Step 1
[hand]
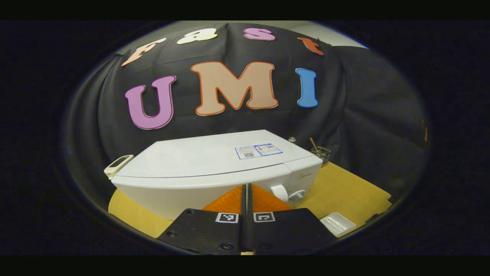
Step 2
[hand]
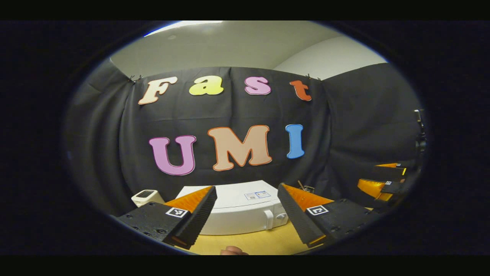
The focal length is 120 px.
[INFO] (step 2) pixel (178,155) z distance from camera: 55 centimetres
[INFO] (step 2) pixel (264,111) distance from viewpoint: 66 centimetres
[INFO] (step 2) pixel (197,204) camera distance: 8 centimetres
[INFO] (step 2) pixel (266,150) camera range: 65 centimetres
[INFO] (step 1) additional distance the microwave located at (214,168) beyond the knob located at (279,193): 3 centimetres
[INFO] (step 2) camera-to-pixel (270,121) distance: 67 centimetres
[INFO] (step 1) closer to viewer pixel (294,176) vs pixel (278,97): pixel (294,176)
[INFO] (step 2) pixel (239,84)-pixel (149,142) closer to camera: pixel (149,142)
